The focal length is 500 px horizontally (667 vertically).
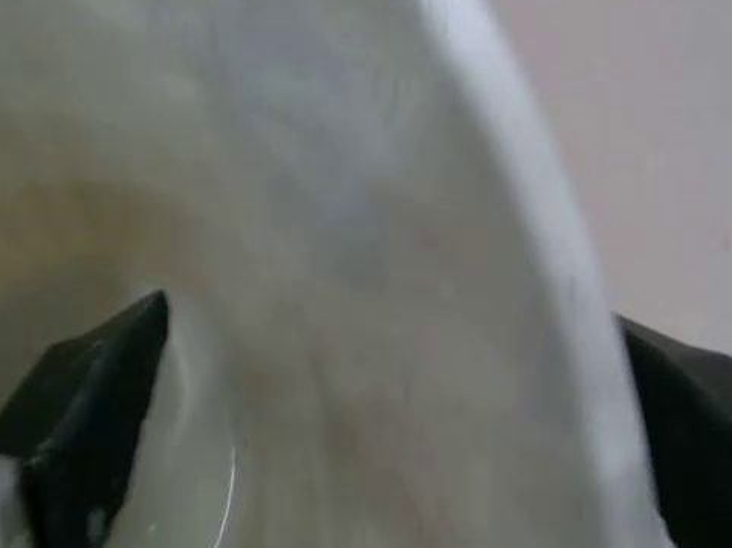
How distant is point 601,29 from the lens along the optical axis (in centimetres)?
27.9

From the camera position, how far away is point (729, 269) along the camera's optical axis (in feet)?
0.842

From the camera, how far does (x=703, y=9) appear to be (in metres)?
0.240

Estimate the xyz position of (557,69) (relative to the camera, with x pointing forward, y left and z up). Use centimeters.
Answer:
(29.9, -10.8, 8.7)

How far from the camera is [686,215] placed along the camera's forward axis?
0.268m

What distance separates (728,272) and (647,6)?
0.104 meters

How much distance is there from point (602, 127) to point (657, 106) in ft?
0.098

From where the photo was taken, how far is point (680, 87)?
0.837 feet

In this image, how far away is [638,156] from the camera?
281 mm

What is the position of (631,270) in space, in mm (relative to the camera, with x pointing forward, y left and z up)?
(299, -150, 1)

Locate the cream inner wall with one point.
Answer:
[332,238]

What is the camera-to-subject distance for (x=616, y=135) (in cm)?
28.8

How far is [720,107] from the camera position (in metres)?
0.243
